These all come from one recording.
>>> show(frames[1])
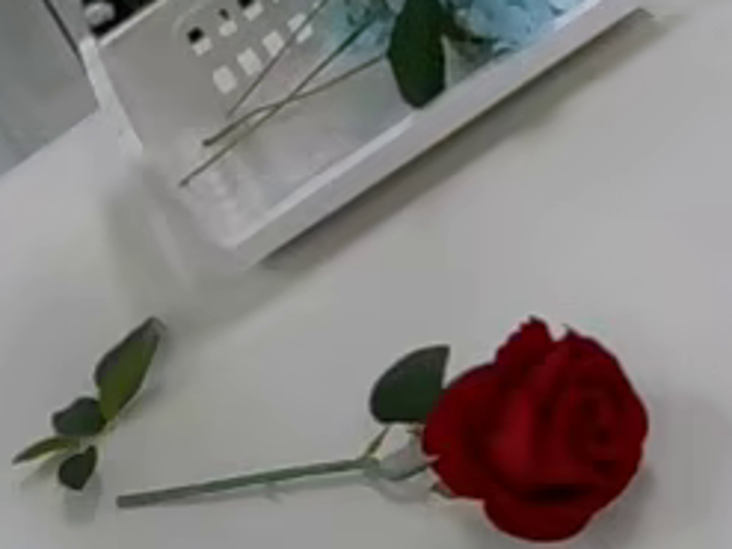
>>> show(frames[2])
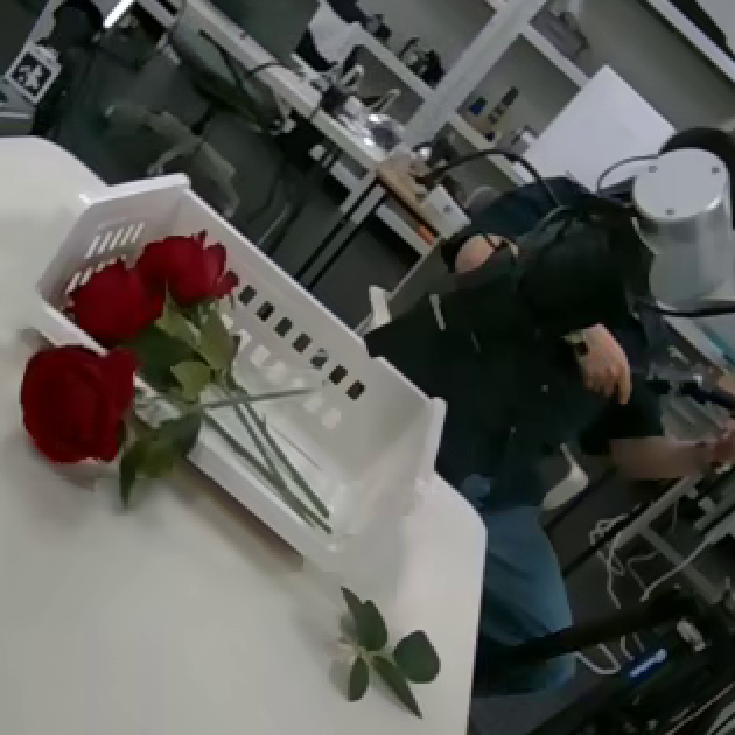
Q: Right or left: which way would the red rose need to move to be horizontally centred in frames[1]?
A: left
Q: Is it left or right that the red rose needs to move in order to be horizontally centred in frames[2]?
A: right
